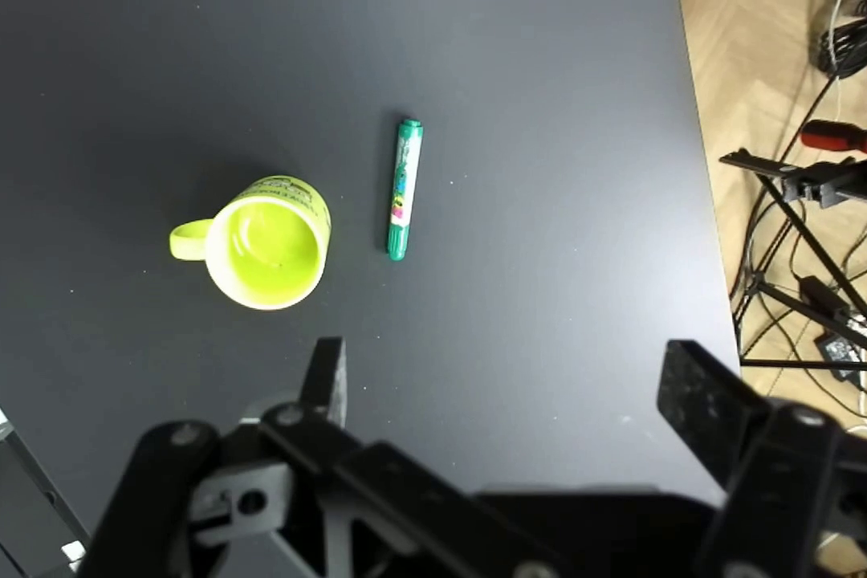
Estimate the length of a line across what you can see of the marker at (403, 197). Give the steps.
Real size ≈ 11.9 cm
Opposite edges: (397, 260), (411, 119)
Size in pixels = √((411 - 397)² + (260 - 119)²) = 142 px
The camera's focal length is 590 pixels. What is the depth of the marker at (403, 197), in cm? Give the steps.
Distance = focal length × real size / size in pixels = 590 × 11.9 / 142 = 49.4 cm
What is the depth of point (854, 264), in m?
1.371
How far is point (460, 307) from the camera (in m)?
0.552
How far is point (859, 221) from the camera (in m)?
1.339
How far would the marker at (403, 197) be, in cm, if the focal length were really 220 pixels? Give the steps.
Distance = focal length × real size / size in pixels = 220 × 11.9 / 142 = 18.4 cm
